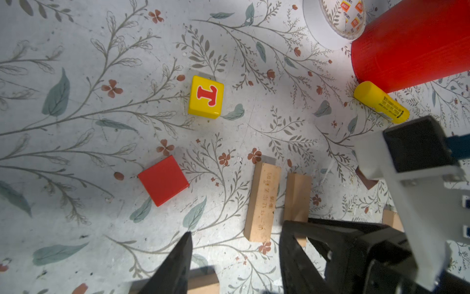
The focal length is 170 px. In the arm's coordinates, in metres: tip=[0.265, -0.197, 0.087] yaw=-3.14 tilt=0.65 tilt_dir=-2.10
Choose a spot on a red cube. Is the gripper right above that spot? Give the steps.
Red cube: pixel (164, 180)
Going straight down, the gripper lands at: (205, 208)
Error right in the picture ≈ -0.039 m
Error up in the picture ≈ 0.029 m
Picture right, in the arm's axes = (cos(yaw), sin(yaw)) = (cos(-3.14), sin(-3.14)) = (-1.000, -0.002)
Picture up, in the arm's axes = (-sin(yaw), cos(yaw)) = (0.002, -1.000)
Move = error right × picture right + error up × picture up = -0.039 × (-1.000, -0.002) + 0.029 × (0.002, -1.000) = (0.039, -0.029) m
Goal = tip + move = (0.265, -0.197) + (0.039, -0.029) = (0.304, -0.226) m
Length of the move = √(0.039² + (-0.029)²) = 0.049 m
Lined up (within 0.02 m)? 0.049 ≥ 0.02, so no
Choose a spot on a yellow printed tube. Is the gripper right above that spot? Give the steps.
Yellow printed tube: pixel (369, 94)
Going straight down, the gripper lands at: (205, 208)
Error right in the picture ≈ 0.222 m
Error up in the picture ≈ 0.131 m
Picture right, in the arm's axes = (cos(yaw), sin(yaw)) = (cos(-3.14), sin(-3.14)) = (-1.000, -0.002)
Picture up, in the arm's axes = (-sin(yaw), cos(yaw)) = (0.002, -1.000)
Move = error right × picture right + error up × picture up = 0.222 × (-1.000, -0.002) + 0.131 × (0.002, -1.000) = (-0.222, -0.131) m
Goal = tip + move = (0.265, -0.197) + (-0.222, -0.131) = (0.043, -0.328) m
Length of the move = √((-0.222)² + (-0.131)²) = 0.258 m
Lined up (within 0.02 m)? 0.258 ≥ 0.02, so no
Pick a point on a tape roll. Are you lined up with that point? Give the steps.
Tape roll: pixel (333, 28)
Going straight down, the gripper lands at: (205, 208)
Error right in the picture ≈ 0.151 m
Error up in the picture ≈ 0.200 m
Picture right, in the arm's axes = (cos(yaw), sin(yaw)) = (cos(-3.14), sin(-3.14)) = (-1.000, -0.002)
Picture up, in the arm's axes = (-sin(yaw), cos(yaw)) = (0.002, -1.000)
Move = error right × picture right + error up × picture up = 0.151 × (-1.000, -0.002) + 0.200 × (0.002, -1.000) = (-0.151, -0.200) m
Goal = tip + move = (0.265, -0.197) + (-0.151, -0.200) = (0.114, -0.397) m
Length of the move = √((-0.151)² + (-0.200)²) = 0.251 m
Lined up (within 0.02 m)? 0.251 ≥ 0.02, so no
